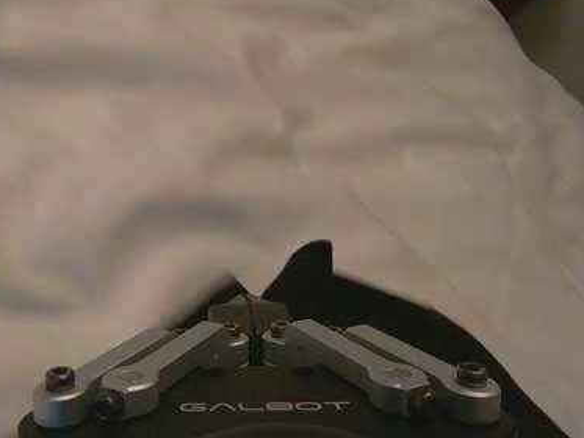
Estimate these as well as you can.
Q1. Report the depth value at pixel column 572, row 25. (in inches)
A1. Around 120.9 in

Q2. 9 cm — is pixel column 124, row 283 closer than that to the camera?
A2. No

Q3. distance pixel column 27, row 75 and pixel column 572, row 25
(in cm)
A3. Around 329.0 cm

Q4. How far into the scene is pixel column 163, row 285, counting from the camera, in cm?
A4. Around 22.7 cm

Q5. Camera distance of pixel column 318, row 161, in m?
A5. Around 0.382 m

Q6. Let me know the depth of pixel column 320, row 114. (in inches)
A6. Around 16.6 in

